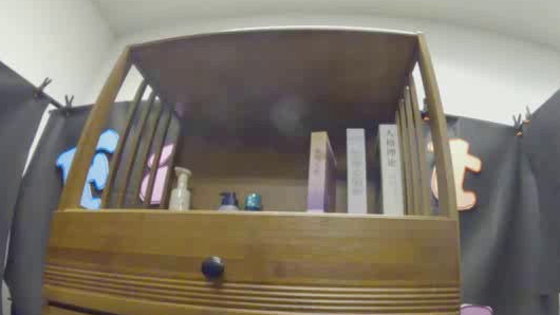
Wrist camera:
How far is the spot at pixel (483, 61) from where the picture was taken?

198.7 centimetres

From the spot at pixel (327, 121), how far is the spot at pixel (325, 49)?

23.1 centimetres

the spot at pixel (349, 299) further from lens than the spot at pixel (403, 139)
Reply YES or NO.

NO

